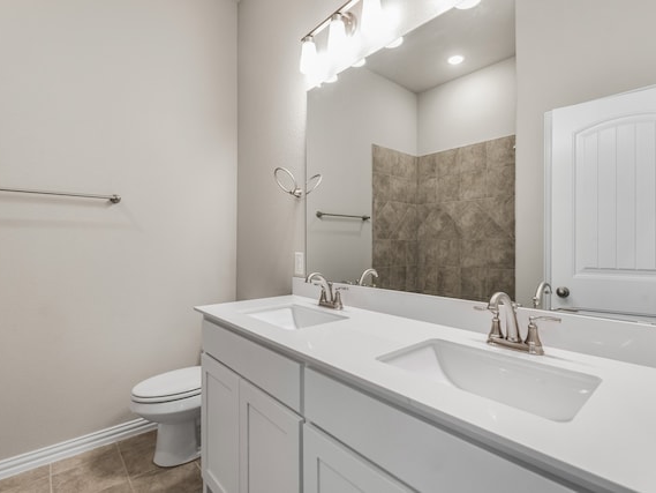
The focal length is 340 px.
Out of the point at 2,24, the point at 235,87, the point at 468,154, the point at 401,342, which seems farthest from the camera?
the point at 235,87

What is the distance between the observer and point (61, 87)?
67.6 inches

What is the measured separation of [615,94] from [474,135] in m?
0.37

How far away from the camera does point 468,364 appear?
2.97 feet

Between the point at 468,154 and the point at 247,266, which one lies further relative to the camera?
the point at 247,266

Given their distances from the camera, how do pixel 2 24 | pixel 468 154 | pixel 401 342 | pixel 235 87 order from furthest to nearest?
pixel 235 87, pixel 2 24, pixel 468 154, pixel 401 342

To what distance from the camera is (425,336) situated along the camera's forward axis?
1.01 meters

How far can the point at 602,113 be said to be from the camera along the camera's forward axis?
0.87 meters

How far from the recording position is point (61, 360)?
5.72ft

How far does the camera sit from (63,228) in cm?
174

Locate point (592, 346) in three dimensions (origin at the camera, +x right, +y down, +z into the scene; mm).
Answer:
(677, 257, 857)

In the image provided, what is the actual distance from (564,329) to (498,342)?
179 millimetres

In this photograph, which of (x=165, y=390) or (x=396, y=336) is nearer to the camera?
(x=396, y=336)

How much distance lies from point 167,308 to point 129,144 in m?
0.97

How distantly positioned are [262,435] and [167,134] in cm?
177

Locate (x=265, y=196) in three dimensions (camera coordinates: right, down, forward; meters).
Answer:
(-0.38, -0.30, 2.08)

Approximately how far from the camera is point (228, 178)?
232cm

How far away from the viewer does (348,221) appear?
162 centimetres

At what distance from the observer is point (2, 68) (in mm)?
1577

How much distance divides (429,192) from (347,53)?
2.72ft

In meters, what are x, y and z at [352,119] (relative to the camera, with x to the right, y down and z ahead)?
(0.11, -0.59, 1.58)

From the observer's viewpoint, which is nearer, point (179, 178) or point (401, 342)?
point (401, 342)

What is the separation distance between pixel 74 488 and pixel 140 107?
192 centimetres
